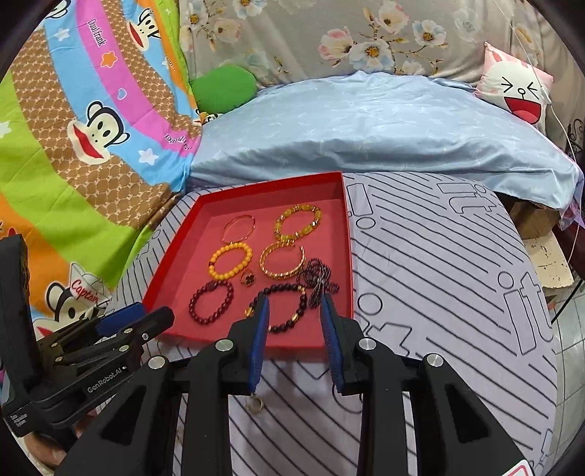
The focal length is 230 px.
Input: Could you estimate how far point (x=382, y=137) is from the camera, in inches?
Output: around 15.6 inches
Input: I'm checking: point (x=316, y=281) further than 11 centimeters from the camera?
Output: yes
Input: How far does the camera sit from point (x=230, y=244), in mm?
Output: around 321 millimeters
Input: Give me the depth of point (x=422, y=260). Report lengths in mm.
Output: around 230 millimeters
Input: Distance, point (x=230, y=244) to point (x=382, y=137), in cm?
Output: around 35.4 centimeters
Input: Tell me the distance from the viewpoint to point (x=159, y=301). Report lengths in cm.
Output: around 25.3 centimeters
